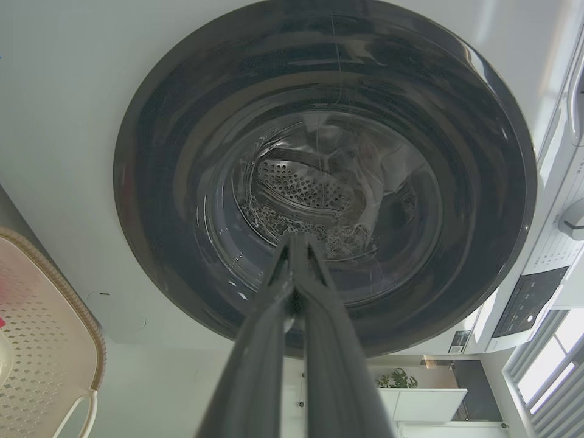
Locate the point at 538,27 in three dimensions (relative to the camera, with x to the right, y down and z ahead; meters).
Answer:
(0.226, -0.177, 0.266)

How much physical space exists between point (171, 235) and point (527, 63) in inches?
17.54

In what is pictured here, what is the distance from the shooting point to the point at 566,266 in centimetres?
45.8

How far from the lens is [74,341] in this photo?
1.376 feet

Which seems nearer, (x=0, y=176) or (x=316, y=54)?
(x=316, y=54)

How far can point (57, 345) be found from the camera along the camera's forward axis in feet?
1.357

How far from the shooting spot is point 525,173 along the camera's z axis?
0.312m

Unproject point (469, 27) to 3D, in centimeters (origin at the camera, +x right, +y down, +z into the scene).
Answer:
(16.4, -17.7, 27.2)

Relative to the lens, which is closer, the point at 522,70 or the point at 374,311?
the point at 522,70

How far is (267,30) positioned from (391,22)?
0.111m

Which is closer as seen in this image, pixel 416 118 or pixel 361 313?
pixel 416 118

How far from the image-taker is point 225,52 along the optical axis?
294mm

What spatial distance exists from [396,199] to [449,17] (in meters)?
0.203

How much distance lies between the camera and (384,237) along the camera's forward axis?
42.9 cm

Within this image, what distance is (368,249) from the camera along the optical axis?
1.454 ft

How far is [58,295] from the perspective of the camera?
0.404 metres

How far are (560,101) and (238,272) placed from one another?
446mm
